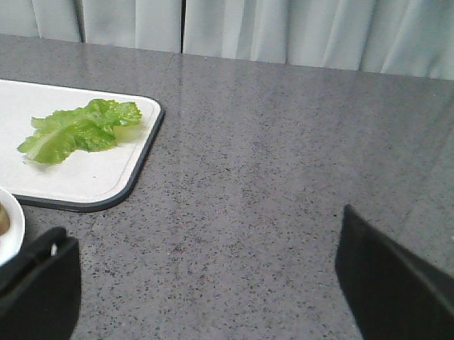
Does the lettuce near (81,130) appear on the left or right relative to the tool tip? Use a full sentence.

From the hand's current position, the lettuce near (81,130) is to the left.

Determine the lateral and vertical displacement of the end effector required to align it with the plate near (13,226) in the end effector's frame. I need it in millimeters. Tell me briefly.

Move 167 millimeters to the left and 119 millimeters down.

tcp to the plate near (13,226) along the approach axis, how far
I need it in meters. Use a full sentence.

Ignoring sideways offset, the plate near (13,226) is ahead of the fingertips along the tool axis by 0.203 meters.

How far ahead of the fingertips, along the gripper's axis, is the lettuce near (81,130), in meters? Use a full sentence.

Looking down the gripper's axis, the fingertips are behind the lettuce near (81,130) by 0.355 meters.

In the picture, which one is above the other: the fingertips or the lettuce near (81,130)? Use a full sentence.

The lettuce near (81,130) appears above the fingertips in the picture.

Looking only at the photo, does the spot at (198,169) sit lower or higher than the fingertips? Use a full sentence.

The spot at (198,169) is higher in the photo.

